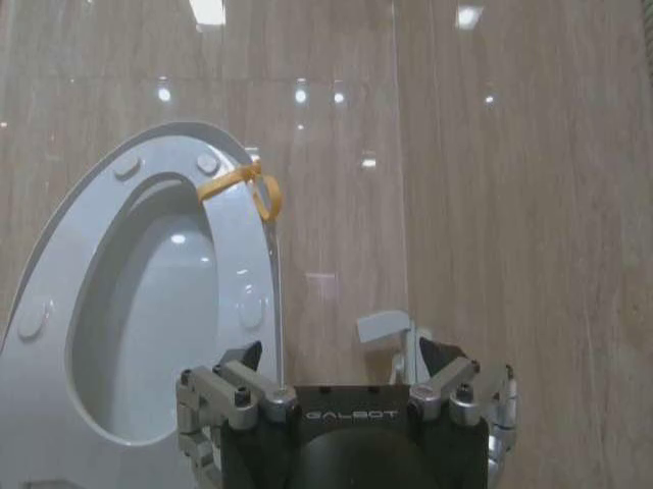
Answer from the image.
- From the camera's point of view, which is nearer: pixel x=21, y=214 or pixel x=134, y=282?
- pixel x=134, y=282
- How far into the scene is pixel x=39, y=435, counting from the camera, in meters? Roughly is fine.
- around 0.42m
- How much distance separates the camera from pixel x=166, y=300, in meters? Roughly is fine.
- around 0.54m
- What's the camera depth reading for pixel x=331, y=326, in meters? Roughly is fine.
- around 0.70m
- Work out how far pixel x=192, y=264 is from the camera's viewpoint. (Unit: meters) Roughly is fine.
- around 0.55m
